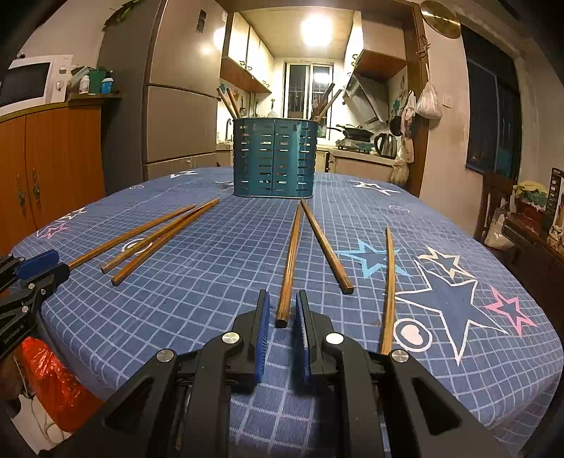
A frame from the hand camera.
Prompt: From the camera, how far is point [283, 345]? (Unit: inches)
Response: About 4 in

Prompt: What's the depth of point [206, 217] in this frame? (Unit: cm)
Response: About 27 cm

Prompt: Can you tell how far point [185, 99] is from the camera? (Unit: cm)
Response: About 82 cm

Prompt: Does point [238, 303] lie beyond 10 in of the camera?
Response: No

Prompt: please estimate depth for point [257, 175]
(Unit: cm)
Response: About 36 cm

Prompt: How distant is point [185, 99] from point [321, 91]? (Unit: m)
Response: About 2.91 m

